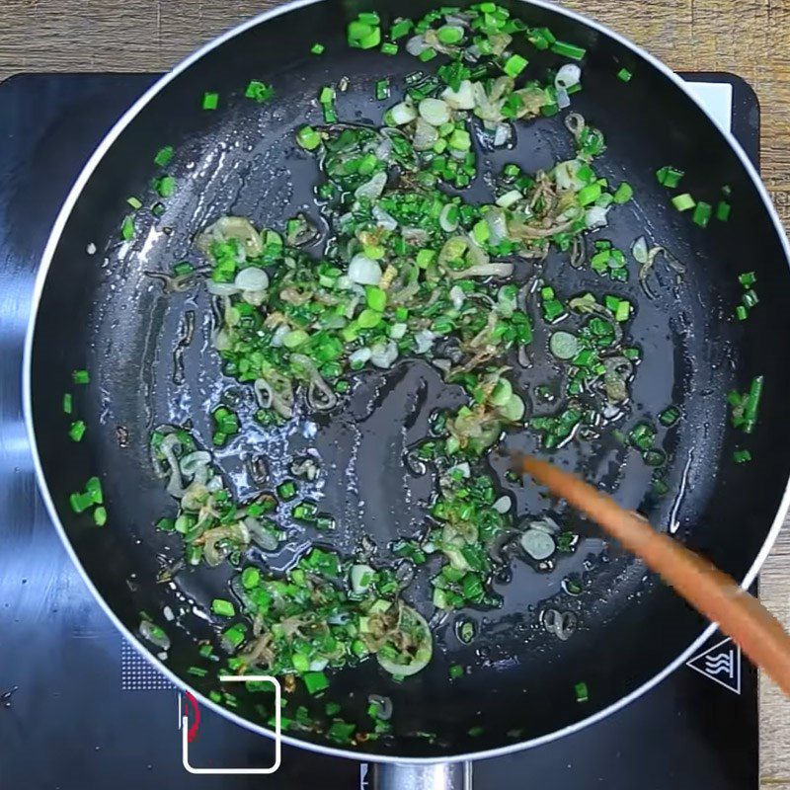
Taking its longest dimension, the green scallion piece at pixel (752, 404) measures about 2.1 cm.
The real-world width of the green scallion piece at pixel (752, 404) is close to 0.5 cm.
